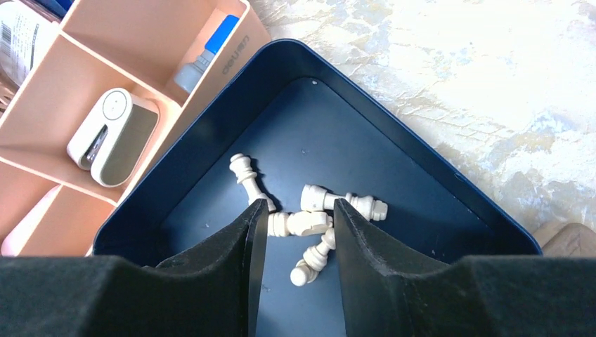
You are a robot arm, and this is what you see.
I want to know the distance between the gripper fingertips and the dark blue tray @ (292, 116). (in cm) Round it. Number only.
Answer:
9
